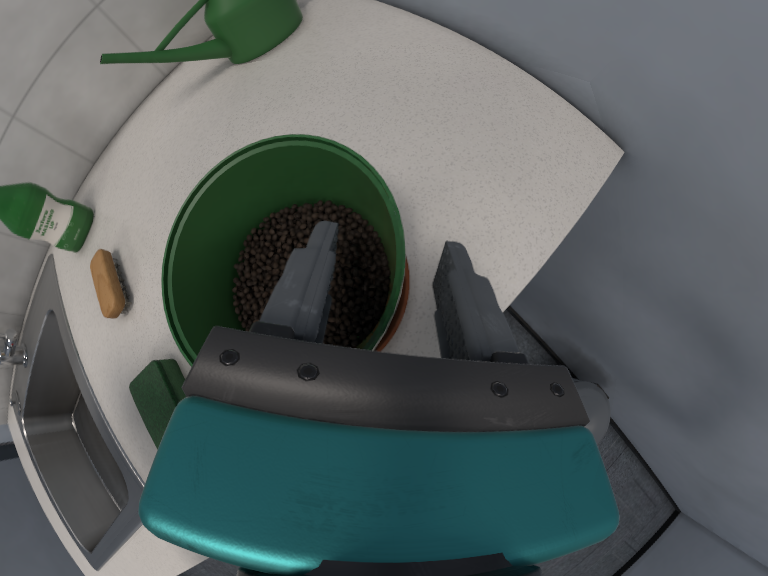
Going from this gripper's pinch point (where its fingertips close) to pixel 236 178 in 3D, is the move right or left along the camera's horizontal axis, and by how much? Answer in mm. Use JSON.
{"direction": "left", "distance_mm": 100}

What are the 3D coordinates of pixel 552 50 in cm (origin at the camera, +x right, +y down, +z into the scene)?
(17.6, -24.8, 21.4)

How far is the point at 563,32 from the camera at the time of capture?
18.5 centimetres

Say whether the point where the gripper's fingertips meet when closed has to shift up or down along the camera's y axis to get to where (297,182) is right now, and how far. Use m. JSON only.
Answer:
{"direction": "up", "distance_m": 0.059}

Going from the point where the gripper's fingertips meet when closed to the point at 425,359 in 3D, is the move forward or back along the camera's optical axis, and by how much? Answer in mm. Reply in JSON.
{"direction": "back", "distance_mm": 84}

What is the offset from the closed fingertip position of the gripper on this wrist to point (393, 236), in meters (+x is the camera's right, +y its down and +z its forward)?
(0.003, -0.010, 0.003)

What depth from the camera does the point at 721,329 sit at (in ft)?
0.781

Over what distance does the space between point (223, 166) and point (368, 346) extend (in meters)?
0.144

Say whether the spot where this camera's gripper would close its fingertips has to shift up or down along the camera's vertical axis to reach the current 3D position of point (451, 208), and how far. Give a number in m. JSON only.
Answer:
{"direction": "up", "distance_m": 0.052}

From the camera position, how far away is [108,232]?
30.4 cm

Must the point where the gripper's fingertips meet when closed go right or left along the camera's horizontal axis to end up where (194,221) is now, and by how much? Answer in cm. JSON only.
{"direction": "left", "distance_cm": 12.8}

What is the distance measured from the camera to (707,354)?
11.32 inches

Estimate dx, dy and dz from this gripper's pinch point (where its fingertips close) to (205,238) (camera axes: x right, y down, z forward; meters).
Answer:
(-0.127, -0.018, 0.034)

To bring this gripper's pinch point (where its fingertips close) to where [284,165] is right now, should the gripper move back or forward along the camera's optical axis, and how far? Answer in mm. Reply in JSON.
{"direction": "forward", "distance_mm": 29}

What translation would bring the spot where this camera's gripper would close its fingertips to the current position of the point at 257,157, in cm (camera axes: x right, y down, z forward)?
(-8.2, -6.6, 1.6)

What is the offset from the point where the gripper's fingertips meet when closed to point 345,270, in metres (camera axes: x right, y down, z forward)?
(-0.030, 0.004, 0.063)

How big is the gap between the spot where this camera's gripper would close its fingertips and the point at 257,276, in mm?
120

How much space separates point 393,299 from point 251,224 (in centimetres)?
14.7

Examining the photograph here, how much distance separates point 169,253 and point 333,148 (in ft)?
0.403

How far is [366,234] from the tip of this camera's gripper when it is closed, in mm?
67
